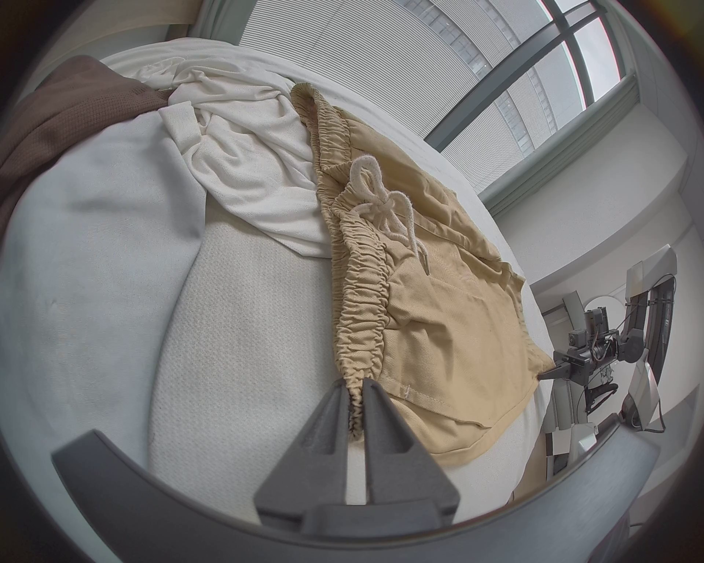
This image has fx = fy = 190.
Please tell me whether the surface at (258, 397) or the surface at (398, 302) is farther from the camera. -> The surface at (398, 302)
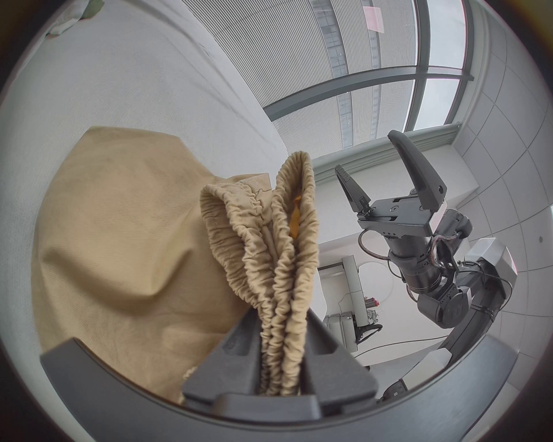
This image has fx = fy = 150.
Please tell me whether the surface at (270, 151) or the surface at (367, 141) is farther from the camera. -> The surface at (367, 141)
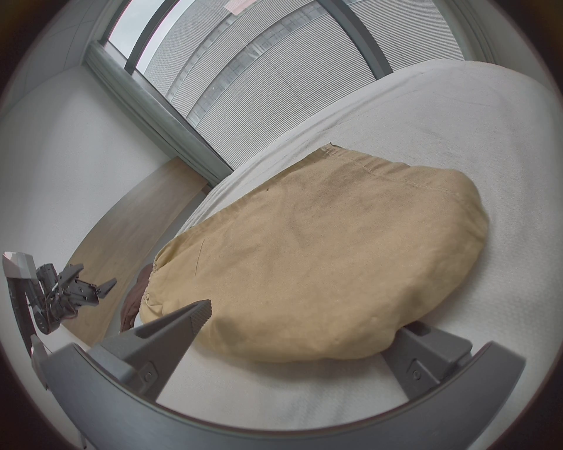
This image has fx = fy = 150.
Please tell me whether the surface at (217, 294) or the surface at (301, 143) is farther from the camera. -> The surface at (301, 143)
